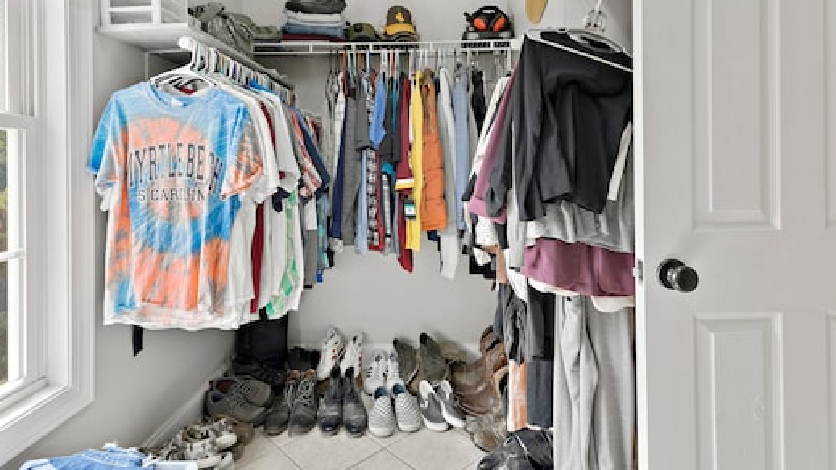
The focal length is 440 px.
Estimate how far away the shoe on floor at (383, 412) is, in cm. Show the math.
Edges: (382, 385), (382, 438)
Physical size ≈ 23.4 cm
Size in the image = 438 - 385 = 53 px
Distance = focal length · physical size / size in the image = 440 · 23.4 / 53 = 194.3 cm
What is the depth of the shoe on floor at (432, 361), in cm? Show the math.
Edges: (429, 335), (431, 384)
Physical size ≈ 25.8 cm
Size in the image = √((431 - 429)² + (384 - 335)²) = 49 px
Distance = focal length · physical size / size in the image = 440 · 25.8 / 49 = 231.7 cm
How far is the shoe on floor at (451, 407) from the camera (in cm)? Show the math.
Edges: (441, 380), (463, 428)
Physical size ≈ 24.0 cm
Size in the image = √((463 - 441)² + (428 - 380)²) = 53 px
Distance = focal length · physical size / size in the image = 440 · 24.0 / 53 = 199.2 cm
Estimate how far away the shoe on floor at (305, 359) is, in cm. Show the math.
Edges: (287, 359), (319, 359)
Physical size ≈ 17.5 cm
Size in the image = 319 - 287 = 32 px
Distance = focal length · physical size / size in the image = 440 · 17.5 / 32 = 240.6 cm
